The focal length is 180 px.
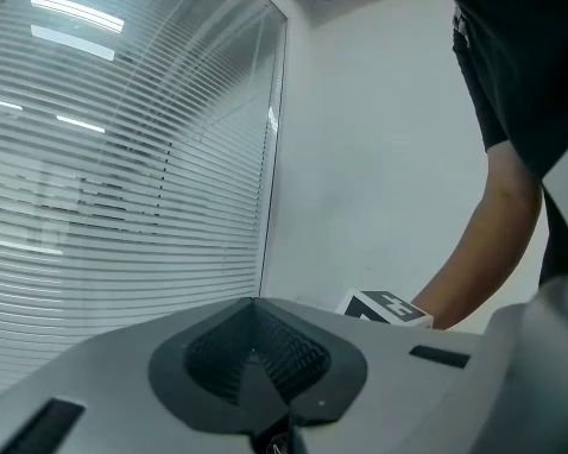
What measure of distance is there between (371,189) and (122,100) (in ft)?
2.541

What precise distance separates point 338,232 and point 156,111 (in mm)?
678

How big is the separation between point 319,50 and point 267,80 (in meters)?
0.369

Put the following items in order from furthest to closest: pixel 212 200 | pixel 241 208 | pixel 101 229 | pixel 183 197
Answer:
1. pixel 241 208
2. pixel 212 200
3. pixel 183 197
4. pixel 101 229

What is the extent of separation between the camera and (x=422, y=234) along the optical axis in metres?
0.529

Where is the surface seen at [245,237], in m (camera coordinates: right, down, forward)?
(-0.133, 0.036, 0.611)

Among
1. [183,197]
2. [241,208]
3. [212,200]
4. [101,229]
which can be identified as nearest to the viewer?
[101,229]

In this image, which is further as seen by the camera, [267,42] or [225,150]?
[267,42]

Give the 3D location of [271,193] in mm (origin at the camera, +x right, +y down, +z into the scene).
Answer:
(-46, -129, 672)

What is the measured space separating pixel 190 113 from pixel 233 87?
221 mm

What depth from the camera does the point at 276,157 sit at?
26.70 inches

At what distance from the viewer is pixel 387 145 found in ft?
1.881

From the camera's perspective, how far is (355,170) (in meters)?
0.614

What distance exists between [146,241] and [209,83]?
1.683 ft

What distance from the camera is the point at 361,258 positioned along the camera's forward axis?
601 mm

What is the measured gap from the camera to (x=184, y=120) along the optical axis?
39.5cm

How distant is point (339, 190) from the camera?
2.092ft

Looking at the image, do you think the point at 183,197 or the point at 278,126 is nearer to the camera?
the point at 183,197

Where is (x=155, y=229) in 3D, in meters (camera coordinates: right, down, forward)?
(-0.312, 0.013, 0.371)

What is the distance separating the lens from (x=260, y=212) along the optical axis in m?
0.660

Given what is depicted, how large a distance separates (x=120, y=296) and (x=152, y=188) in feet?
0.898

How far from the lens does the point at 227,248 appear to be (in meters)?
0.557
